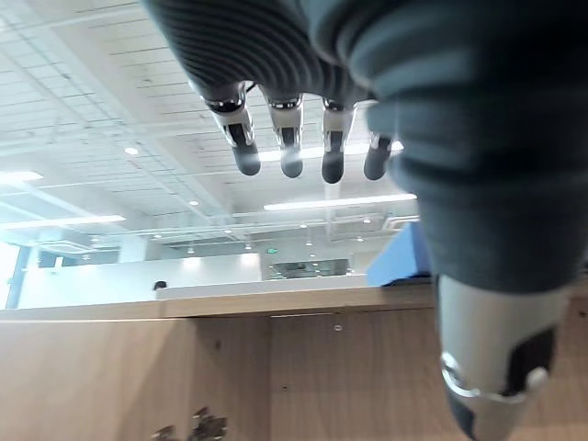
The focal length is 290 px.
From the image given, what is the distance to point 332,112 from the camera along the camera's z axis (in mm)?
161

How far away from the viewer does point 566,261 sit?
5.3 cm

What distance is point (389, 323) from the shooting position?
1.640ft

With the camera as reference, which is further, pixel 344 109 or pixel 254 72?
pixel 344 109

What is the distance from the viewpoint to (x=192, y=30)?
7.6cm

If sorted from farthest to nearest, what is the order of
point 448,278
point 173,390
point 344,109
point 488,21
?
point 173,390, point 344,109, point 448,278, point 488,21

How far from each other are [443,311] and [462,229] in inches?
0.95

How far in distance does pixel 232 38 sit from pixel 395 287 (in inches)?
8.55

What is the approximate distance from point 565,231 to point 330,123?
14.1 centimetres

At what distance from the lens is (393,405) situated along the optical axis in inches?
18.30

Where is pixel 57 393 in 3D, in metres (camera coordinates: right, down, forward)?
(-0.139, 0.090, 0.164)

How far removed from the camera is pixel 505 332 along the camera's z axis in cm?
6.0

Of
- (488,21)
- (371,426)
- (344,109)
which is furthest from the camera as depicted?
(371,426)

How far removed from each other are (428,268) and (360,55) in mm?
182

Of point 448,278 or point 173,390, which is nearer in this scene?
point 448,278

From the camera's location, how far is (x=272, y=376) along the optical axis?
0.482 metres

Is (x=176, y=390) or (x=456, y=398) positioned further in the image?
(x=176, y=390)

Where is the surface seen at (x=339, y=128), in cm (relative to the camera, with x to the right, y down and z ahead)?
(2.3, -6.5, 17.2)

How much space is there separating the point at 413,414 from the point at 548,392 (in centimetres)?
20.2

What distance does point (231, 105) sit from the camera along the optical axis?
0.418ft

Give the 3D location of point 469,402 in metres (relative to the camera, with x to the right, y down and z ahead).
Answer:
(0.042, 0.042, 0.072)

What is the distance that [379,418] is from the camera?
1.511 feet

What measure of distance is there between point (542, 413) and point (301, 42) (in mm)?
593
